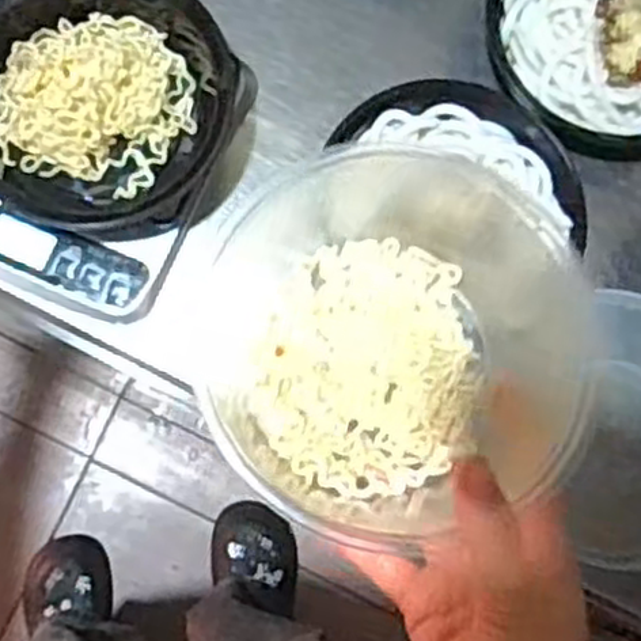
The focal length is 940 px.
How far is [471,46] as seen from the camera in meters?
0.656

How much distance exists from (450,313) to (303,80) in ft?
0.854

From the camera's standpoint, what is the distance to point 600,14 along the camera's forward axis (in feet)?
2.072

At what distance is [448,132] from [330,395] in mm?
244

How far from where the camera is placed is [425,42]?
659 millimetres

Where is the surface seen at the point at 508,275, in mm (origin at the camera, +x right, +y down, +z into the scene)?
(109, -28, 567)

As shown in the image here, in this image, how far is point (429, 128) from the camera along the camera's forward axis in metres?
0.615

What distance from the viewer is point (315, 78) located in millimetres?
657

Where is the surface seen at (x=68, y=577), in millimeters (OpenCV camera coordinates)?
(-351, 354, 1314)

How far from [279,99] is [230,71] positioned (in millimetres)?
50

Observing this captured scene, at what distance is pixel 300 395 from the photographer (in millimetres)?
446

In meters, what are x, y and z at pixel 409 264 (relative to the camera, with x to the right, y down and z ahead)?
(0.043, -0.028, 0.467)

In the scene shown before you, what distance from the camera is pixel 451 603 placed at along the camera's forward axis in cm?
42.8

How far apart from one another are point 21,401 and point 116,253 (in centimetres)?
88.5

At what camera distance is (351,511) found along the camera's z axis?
445 mm

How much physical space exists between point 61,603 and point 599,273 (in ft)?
3.086

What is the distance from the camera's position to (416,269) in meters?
0.467

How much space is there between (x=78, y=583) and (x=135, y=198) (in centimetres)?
87.0
